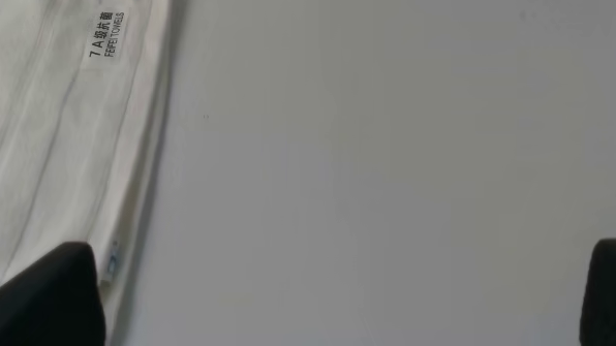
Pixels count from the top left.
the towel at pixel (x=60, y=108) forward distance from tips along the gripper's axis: 34.5 centimeters
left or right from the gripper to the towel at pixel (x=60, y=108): Left
